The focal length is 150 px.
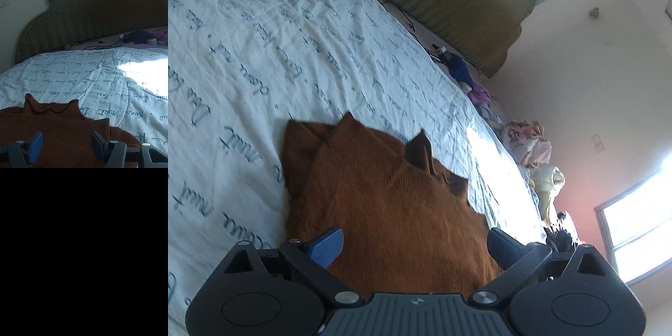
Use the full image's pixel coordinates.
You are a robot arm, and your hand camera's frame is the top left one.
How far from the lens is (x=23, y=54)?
1.11 metres

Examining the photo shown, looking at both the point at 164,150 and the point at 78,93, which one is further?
the point at 78,93

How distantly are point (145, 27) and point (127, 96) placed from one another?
135.5 cm

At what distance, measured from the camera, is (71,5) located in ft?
3.62

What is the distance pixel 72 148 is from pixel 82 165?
4.4cm

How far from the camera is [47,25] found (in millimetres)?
1098

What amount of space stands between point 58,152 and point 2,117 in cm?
21.8

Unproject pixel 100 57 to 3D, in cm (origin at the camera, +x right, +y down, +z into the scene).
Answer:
(6.7, -10.5, 58.8)

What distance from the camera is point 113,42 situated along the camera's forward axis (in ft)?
3.54

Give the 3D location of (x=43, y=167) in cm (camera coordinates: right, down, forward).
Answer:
(-6.2, 13.2, 20.3)

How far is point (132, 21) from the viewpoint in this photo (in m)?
1.35

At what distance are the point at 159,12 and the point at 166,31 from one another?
0.76 metres

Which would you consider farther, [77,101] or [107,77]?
[107,77]

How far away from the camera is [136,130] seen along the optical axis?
0.816ft

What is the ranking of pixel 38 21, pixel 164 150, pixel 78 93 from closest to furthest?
1. pixel 164 150
2. pixel 78 93
3. pixel 38 21

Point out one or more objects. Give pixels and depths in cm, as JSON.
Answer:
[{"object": "green headboard", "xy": [100, 16], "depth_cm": 122.2}, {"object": "bed", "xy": [138, 94], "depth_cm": 35.3}]

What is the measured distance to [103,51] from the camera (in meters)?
0.61

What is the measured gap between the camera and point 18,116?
13.50 inches
